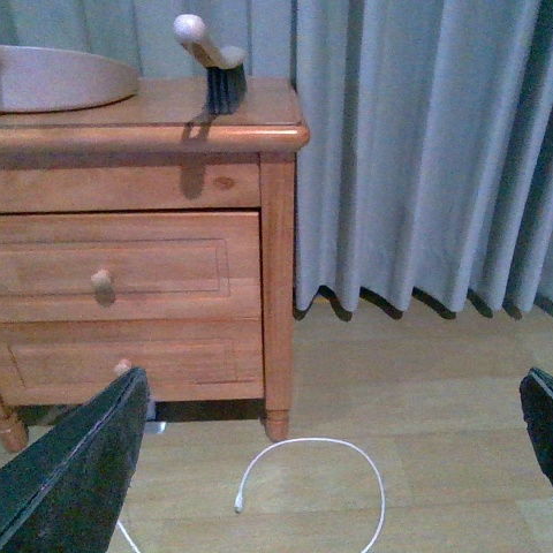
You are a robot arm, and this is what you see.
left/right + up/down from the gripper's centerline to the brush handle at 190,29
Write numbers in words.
Eleven centimetres left, then six centimetres up.
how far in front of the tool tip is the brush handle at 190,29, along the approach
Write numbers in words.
Forty-two centimetres.
